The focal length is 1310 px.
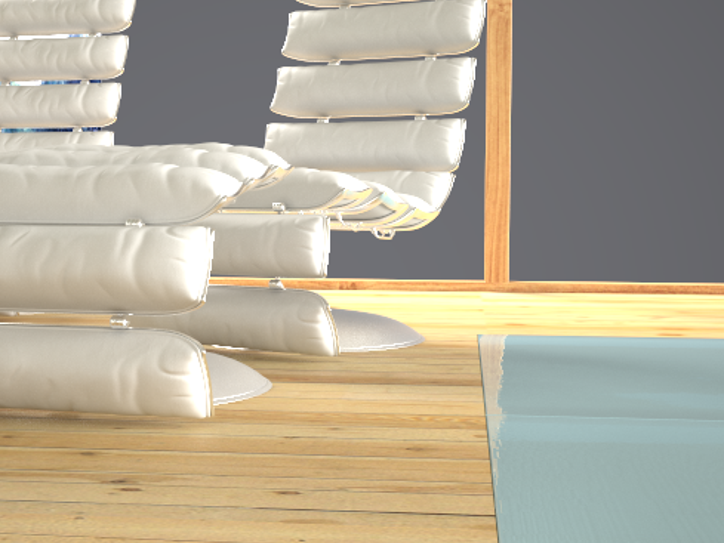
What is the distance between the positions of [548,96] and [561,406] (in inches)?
93.0

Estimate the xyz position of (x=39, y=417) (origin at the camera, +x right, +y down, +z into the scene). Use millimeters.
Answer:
(-502, 228, 2016)

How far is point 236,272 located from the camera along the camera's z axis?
8.92 feet

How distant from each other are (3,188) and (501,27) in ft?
8.53

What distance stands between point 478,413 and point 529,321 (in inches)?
55.5

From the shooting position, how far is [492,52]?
4368 mm

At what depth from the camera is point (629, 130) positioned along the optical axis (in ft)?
14.3

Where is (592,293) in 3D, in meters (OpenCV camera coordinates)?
(0.76, 0.07, 4.38)

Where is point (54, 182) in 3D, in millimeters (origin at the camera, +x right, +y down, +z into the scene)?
(-489, -141, 2059)

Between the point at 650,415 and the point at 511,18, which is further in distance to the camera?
the point at 511,18

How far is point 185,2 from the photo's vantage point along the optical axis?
14.6ft

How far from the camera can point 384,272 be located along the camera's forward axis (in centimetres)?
447

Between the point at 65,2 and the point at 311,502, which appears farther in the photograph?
the point at 65,2

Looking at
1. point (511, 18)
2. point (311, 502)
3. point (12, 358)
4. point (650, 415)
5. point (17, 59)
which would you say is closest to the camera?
point (311, 502)

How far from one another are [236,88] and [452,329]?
1.54 meters

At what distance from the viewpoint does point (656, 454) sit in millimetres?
1799

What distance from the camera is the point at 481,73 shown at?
4.40m

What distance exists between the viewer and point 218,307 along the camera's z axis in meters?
2.73

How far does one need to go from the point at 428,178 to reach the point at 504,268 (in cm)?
139

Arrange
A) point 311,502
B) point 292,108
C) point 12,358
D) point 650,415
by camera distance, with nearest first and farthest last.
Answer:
point 311,502 < point 12,358 < point 650,415 < point 292,108

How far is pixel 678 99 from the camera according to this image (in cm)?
436

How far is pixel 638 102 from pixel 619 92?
7 cm
